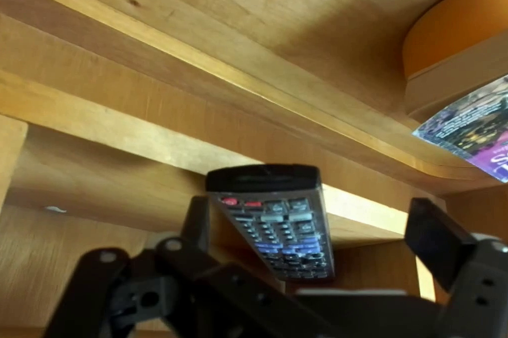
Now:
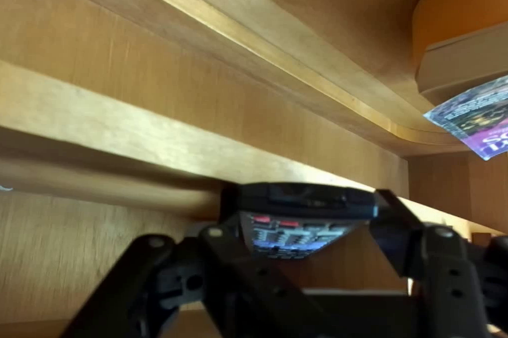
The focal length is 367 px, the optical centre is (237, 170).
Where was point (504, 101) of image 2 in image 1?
[489, 116]
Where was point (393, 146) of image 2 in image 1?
[424, 184]
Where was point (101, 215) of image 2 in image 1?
[137, 239]
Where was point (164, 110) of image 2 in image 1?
hidden
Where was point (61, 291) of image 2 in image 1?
hidden
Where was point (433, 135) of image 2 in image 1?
[465, 170]
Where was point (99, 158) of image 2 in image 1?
[122, 159]
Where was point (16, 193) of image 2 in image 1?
[69, 218]
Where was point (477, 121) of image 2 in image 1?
[472, 138]
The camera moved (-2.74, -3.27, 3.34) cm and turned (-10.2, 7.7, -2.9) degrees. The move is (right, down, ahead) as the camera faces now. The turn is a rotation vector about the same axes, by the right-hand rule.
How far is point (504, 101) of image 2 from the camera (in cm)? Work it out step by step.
In image 1: (489, 116)
Lens distortion: small
Corrected for the turn = (489, 116) rotated by (10.2, -7.7, 2.9) degrees = (434, 65)
Parallax in x = 434 - 504 = -70 px
Pixels from centre = 434 - 237 = 197 px
Depth = (focal length * move right - pixels from centre * move ahead) / parallax = (367 * (-2.74) - 197 * 3.34) / (-70) = (-1005.58 - 657.98) / (-70) = -1663.56 / (-70) = 23.8 cm
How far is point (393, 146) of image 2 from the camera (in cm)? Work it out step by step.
In image 1: (424, 184)
Lens distortion: small
Corrected for the turn = (424, 184) rotated by (10.2, -7.7, 2.9) degrees = (367, 127)
Parallax in x = 367 - 393 = -26 px
Pixels from centre = 367 - 237 = 130 px
Depth = (focal length * move right - pixels from centre * move ahead) / parallax = (367 * (-2.74) - 130 * 3.34) / (-26) = (-1005.58 - 434.2) / (-26) = -1439.78 / (-26) = 55.4 cm
